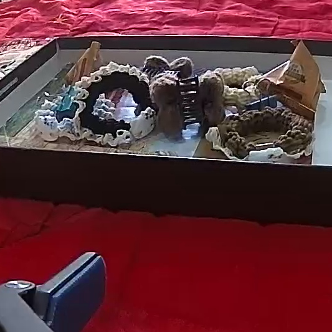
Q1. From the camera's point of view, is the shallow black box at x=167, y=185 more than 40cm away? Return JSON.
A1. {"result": false}

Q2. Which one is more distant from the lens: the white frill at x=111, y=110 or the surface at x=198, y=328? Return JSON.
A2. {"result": "white frill at x=111, y=110"}

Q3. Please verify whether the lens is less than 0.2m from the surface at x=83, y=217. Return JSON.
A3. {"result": false}

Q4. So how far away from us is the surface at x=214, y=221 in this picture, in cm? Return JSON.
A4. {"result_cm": 27.6}

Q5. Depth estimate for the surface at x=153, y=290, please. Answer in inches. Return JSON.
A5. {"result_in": 9.4}

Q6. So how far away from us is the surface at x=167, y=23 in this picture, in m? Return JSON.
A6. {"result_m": 0.596}

